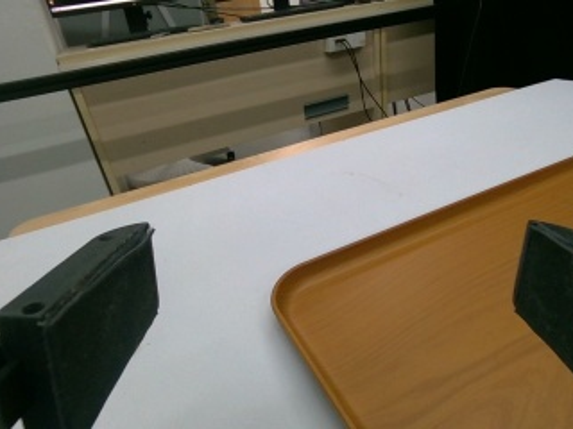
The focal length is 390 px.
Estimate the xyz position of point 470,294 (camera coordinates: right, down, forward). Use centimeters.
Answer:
(10.6, 4.6, 22.3)

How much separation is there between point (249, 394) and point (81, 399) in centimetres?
13.6

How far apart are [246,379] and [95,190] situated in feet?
4.370

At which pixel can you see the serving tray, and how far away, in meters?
[466, 295], 0.222 meters

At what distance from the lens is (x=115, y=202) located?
18.75 inches

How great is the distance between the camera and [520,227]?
27.1 cm

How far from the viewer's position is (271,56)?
1433mm

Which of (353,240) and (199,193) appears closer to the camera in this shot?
(353,240)

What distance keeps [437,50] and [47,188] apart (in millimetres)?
1440

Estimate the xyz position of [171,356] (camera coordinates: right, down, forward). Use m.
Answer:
(-0.065, 0.080, 0.219)

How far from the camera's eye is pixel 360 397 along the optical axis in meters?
0.176

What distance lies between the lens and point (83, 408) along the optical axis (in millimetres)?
67

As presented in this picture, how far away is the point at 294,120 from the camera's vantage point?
5.224 feet

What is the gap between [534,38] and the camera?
3.703 ft

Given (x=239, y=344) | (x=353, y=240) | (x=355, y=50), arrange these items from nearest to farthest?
(x=239, y=344), (x=353, y=240), (x=355, y=50)

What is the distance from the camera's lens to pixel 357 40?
1522 millimetres

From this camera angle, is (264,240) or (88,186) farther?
(88,186)

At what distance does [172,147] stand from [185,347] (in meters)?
1.312
